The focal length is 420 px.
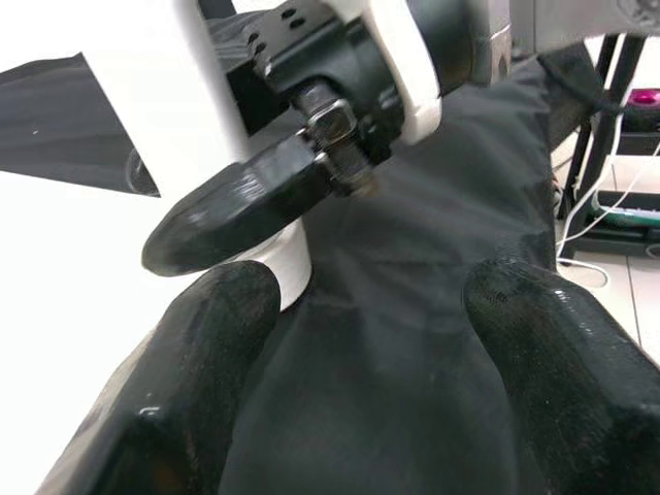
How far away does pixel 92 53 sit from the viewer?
124 mm

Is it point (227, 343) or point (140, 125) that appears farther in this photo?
point (140, 125)

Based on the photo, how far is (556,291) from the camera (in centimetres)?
7.3

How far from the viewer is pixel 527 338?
7.4cm

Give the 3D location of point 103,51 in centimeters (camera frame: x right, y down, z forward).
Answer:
(-6.9, -5.8, 12.4)

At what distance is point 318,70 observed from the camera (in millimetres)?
124

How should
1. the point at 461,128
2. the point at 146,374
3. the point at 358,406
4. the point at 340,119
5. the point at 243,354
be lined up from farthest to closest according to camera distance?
the point at 461,128 → the point at 358,406 → the point at 340,119 → the point at 243,354 → the point at 146,374

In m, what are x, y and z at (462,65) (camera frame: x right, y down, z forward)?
(0.042, -0.060, 0.138)

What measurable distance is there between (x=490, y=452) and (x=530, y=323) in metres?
0.088

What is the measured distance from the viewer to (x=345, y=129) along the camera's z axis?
122 mm

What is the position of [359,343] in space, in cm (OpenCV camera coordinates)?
(1.0, 4.2, 18.3)

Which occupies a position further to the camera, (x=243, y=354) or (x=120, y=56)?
(x=120, y=56)

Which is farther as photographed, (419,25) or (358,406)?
(358,406)

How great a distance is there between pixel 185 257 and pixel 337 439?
87mm

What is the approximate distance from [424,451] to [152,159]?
0.453 ft

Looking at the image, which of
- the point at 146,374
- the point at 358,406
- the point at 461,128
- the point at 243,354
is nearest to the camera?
the point at 146,374

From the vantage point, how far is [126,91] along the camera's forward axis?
5.18 inches

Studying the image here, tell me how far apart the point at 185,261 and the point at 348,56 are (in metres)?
0.078

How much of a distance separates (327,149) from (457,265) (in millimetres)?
109

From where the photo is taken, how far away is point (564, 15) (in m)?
0.133

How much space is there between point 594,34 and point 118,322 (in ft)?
0.714

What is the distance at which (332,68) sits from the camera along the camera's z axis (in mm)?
123

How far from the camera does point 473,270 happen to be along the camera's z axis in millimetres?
102
